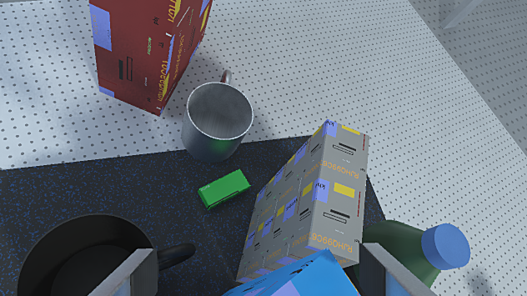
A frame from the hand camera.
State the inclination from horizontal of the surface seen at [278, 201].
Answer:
approximately 90°
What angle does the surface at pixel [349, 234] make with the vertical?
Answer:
approximately 90°
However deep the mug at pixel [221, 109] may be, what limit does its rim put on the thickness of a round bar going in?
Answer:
approximately 7.1 cm
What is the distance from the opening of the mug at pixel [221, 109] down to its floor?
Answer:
approximately 5.8 cm
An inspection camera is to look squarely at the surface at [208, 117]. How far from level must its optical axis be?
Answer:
approximately 90°
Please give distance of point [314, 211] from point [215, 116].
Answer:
approximately 24.9 cm
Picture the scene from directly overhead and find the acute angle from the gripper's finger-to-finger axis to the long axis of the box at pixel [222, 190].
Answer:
approximately 32°
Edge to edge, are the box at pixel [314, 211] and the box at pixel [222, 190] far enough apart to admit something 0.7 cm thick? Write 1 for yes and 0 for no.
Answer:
1
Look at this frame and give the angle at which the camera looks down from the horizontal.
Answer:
approximately 57°
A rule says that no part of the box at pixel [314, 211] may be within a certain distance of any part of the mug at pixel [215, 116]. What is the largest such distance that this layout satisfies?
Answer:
approximately 5.6 cm
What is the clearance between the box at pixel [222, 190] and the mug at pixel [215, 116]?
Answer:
approximately 2.0 cm
